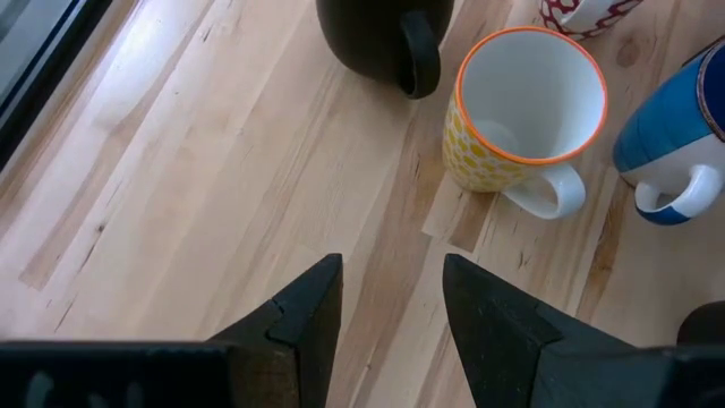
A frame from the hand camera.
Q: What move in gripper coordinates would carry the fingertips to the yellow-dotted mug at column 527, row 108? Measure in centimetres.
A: right by 10.8 centimetres, up by 3.2 centimetres and forward by 18.1 centimetres
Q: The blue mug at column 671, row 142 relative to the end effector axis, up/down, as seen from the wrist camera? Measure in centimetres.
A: up by 1.6 centimetres
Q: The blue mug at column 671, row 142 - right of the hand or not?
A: yep
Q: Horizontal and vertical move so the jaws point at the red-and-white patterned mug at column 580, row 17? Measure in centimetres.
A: right by 15.2 centimetres and up by 9.7 centimetres
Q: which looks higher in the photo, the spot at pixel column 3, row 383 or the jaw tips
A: the jaw tips
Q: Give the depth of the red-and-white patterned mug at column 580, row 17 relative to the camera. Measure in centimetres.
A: 27.4 centimetres
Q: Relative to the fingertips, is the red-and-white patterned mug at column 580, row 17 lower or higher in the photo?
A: higher
